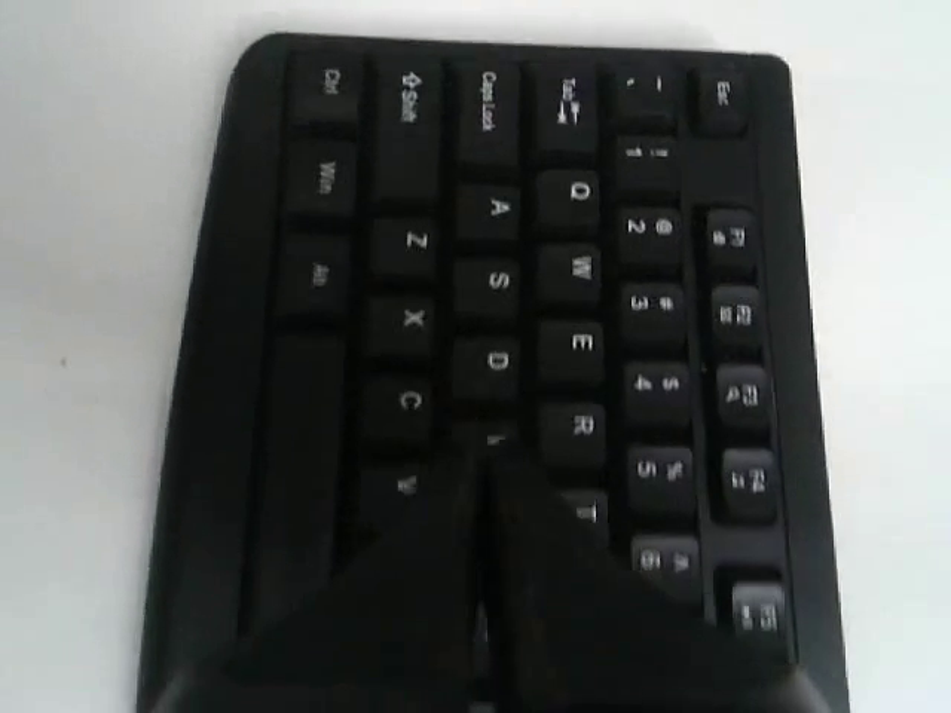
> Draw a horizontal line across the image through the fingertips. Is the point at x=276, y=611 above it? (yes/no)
No.
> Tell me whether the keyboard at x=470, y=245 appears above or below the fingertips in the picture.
Above.
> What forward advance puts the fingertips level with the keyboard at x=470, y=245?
Roughly 6.4 centimetres.
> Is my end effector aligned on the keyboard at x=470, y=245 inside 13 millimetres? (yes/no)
No.
